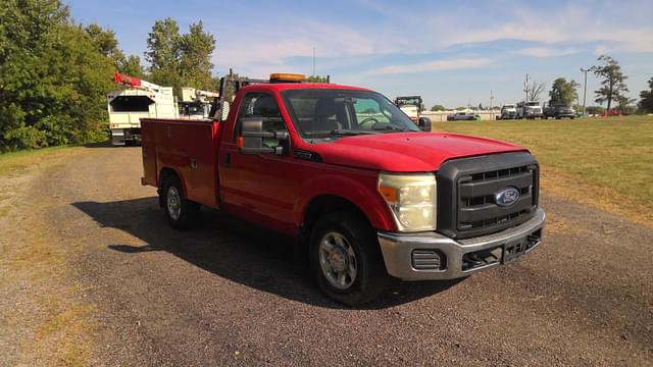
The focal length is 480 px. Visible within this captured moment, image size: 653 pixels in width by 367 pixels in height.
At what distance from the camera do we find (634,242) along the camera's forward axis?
5.92m

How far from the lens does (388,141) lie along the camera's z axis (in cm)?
424

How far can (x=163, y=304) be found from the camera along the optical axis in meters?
4.30

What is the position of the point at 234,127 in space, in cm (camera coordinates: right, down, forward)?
(-106, -64, 547)

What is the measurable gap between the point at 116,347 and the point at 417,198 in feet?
8.23

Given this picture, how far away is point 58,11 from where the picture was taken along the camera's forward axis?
27.5m

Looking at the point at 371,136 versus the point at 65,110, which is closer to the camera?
the point at 371,136

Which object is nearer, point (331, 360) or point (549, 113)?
point (331, 360)

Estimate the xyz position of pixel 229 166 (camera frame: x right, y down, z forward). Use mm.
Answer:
(-1131, -195, 5539)

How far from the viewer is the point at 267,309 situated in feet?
13.6

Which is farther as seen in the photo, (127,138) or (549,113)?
(549,113)

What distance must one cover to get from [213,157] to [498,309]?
11.7 ft

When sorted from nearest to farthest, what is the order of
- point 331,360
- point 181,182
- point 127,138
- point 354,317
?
point 331,360 → point 354,317 → point 181,182 → point 127,138

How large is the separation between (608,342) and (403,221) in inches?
68.1

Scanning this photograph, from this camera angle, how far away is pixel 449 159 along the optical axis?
372cm

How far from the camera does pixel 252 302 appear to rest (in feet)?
14.1

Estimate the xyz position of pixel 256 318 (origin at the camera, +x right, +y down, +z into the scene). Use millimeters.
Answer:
(-582, 1126, 3975)

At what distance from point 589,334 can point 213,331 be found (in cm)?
288

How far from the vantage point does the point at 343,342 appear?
3.56 metres

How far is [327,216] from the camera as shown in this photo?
13.9 feet

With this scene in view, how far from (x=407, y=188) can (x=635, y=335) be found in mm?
2039

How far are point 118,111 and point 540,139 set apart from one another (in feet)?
66.3

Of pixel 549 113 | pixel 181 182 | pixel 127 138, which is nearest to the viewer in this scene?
pixel 181 182
